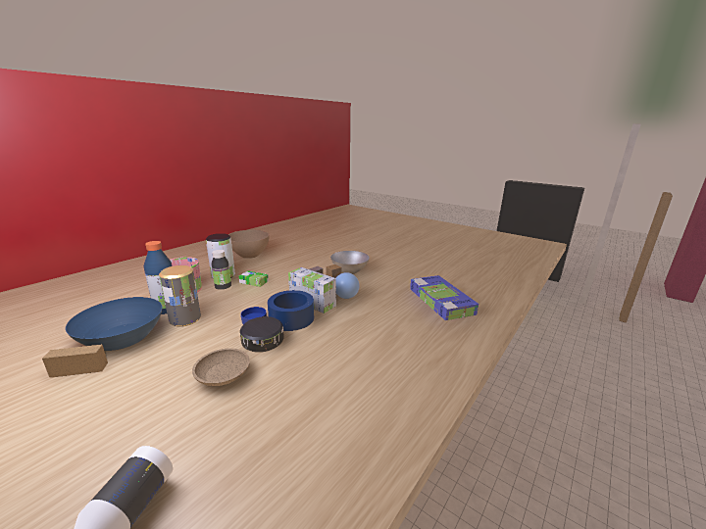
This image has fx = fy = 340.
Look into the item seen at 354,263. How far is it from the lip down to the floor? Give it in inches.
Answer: 1.7 inches
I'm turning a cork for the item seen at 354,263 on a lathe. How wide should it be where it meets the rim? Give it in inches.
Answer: 4.5 inches
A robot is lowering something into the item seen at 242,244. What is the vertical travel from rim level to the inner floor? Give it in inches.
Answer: 2.4 inches
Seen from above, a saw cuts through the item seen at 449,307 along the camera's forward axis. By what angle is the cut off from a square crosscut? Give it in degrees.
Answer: 71 degrees
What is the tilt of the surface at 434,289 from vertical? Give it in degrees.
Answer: 90 degrees
